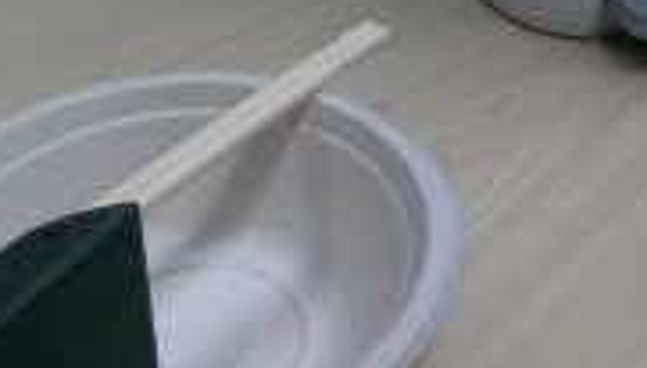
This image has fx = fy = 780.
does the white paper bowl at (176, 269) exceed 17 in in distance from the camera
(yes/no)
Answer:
No
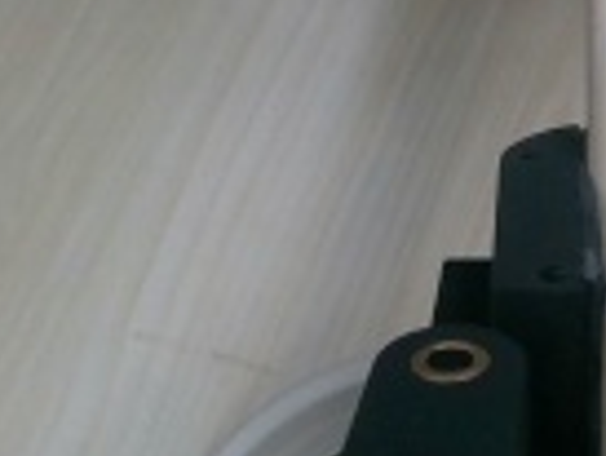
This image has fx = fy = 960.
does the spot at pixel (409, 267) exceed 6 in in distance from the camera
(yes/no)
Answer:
Yes
